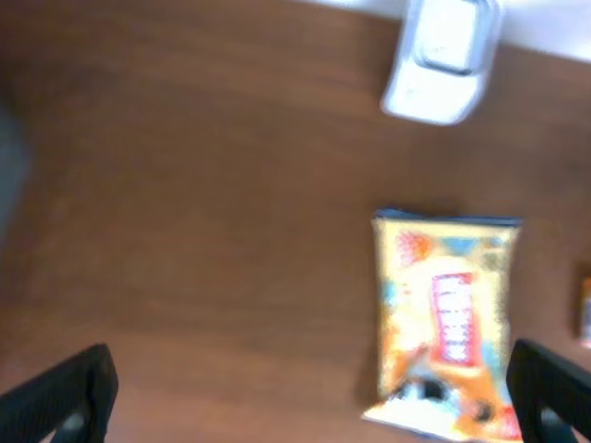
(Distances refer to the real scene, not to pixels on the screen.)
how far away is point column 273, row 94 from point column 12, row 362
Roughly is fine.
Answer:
approximately 37cm
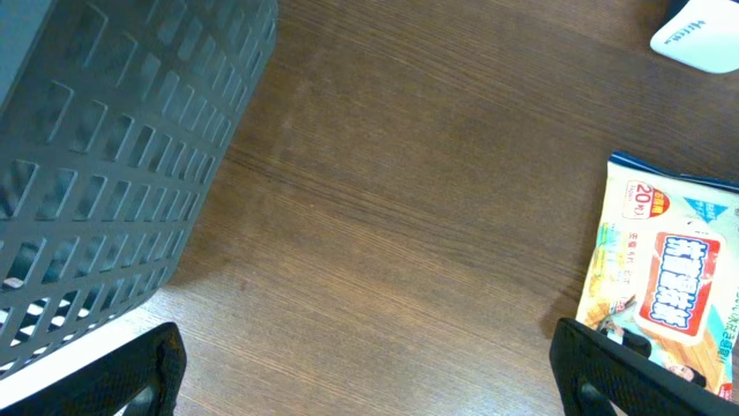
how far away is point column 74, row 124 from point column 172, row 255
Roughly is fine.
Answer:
approximately 21cm
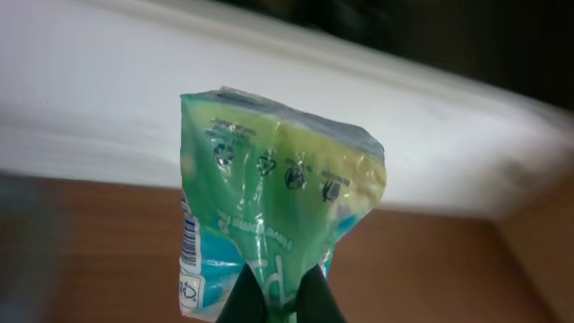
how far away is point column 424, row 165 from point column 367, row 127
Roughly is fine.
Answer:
approximately 24cm
